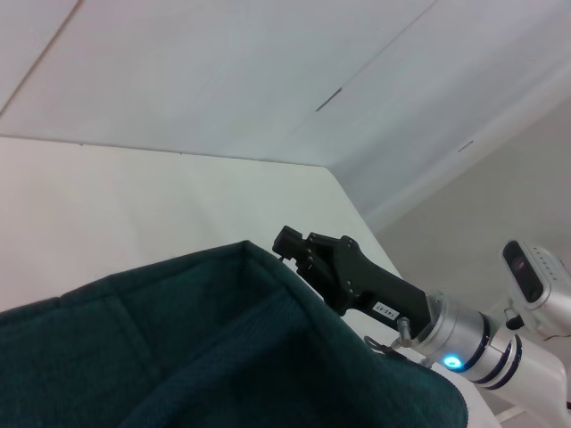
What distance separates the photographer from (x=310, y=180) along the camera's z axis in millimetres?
833

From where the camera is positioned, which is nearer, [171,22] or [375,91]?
[171,22]

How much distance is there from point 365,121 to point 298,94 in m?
0.215

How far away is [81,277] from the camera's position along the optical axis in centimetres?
40.7

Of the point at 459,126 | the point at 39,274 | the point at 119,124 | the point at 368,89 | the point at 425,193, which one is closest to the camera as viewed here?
the point at 39,274

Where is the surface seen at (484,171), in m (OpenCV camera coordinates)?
(0.530, -0.117, 1.421)

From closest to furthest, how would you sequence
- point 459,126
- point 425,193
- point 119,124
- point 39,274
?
point 39,274, point 119,124, point 459,126, point 425,193

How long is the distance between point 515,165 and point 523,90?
350 mm

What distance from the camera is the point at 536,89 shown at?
3.673 ft

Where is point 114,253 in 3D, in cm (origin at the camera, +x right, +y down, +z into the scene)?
(-13.5, 3.0, 44.6)

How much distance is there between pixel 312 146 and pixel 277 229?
0.179 metres

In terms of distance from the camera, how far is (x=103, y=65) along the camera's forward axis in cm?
41.7

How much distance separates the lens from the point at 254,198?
2.200 ft

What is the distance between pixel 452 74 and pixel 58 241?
62.5 centimetres

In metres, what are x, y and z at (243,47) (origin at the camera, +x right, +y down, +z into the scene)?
(-0.033, -0.151, 0.486)

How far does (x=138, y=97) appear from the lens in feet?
1.558

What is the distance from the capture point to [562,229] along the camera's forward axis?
134.4cm

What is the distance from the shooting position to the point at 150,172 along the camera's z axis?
546 millimetres

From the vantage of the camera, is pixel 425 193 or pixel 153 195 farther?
pixel 425 193

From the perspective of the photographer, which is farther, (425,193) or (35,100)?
(425,193)

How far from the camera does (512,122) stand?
127.1 centimetres

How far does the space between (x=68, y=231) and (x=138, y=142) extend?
14.7 centimetres

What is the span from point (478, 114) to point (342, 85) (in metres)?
0.519
